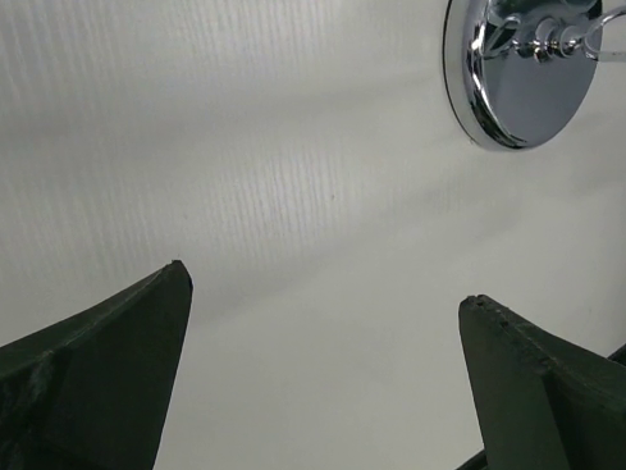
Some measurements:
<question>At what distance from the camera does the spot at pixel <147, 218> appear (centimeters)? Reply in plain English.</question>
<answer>Relative to the camera, the spot at pixel <147, 218> sits at a depth of 23.7 cm.</answer>
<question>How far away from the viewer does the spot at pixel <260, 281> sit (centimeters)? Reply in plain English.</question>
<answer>The camera is separated from the spot at pixel <260, 281> by 27.9 cm.</answer>
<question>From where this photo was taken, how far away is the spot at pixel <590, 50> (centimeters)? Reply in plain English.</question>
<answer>In this image, the depth of the spot at pixel <590, 50> is roughly 30.1 cm.</answer>
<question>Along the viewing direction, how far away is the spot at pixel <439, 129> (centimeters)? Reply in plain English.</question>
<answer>The estimated depth of the spot at pixel <439, 129> from the camera is 32.2 cm.</answer>
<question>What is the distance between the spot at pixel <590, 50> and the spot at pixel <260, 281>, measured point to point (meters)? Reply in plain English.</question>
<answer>Going straight from the spot at pixel <590, 50> to the spot at pixel <260, 281> covers 0.246 m.</answer>
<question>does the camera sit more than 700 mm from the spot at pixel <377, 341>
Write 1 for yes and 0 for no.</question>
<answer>0</answer>
